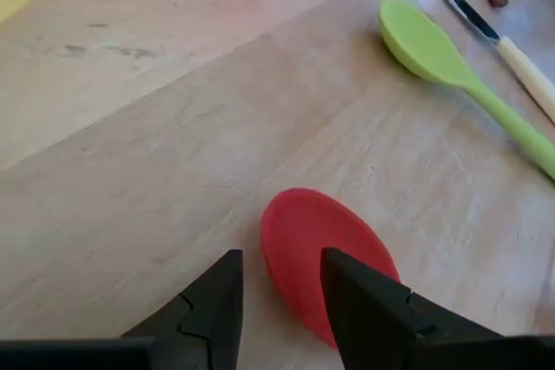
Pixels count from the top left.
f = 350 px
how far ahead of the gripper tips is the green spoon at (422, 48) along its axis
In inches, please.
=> 4.0 in forward.
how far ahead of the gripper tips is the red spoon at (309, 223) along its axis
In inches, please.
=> 0.6 in forward.
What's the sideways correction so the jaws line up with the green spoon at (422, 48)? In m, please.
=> Just about 0.082 m to the right.
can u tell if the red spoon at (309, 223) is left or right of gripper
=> Right, I think.
